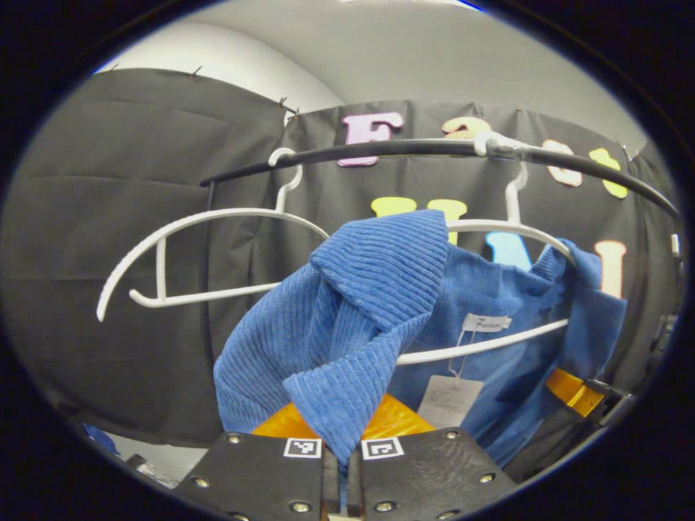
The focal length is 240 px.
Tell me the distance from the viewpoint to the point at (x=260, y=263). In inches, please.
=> 39.0 in.
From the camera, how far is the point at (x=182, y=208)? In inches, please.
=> 29.1 in.
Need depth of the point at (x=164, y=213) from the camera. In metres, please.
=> 0.671 m.
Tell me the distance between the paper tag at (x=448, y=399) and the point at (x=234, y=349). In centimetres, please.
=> 17.8 cm.
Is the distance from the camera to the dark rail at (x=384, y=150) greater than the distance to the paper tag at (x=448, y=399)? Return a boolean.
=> True
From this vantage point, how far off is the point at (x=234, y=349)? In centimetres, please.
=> 10.6 cm.
